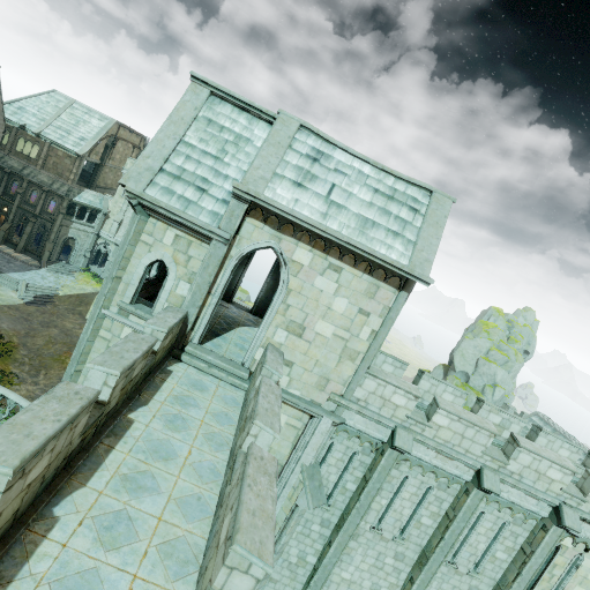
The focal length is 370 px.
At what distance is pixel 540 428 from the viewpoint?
17415 mm

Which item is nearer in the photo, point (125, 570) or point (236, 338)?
point (125, 570)

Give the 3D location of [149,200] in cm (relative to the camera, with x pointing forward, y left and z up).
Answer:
(1119, 454, 298)

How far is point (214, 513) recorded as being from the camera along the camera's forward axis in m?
7.40

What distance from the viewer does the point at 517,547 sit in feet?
48.5

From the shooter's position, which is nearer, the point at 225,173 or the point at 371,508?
the point at 225,173

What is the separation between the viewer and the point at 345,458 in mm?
13934

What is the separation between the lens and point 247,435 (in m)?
8.01

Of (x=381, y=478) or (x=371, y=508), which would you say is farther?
(x=371, y=508)

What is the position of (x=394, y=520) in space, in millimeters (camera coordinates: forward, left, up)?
(14472, -3672, -8310)

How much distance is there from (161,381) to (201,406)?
138 cm

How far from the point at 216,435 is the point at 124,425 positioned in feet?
7.51

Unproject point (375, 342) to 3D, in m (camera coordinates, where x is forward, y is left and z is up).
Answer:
(12.76, -2.73, -1.55)

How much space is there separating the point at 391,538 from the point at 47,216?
50343mm

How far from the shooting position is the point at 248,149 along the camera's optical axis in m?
12.6

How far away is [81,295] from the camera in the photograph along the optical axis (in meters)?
43.4

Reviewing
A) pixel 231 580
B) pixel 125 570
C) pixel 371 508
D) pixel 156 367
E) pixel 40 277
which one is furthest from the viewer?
pixel 40 277

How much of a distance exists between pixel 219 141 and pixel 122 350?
7998mm

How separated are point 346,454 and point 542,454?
6851 mm

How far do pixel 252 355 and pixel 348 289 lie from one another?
3969mm

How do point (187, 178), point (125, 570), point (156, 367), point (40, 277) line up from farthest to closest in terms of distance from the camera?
point (40, 277) → point (187, 178) → point (156, 367) → point (125, 570)

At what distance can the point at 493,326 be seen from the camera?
54.7m

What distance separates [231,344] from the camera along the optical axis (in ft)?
47.5
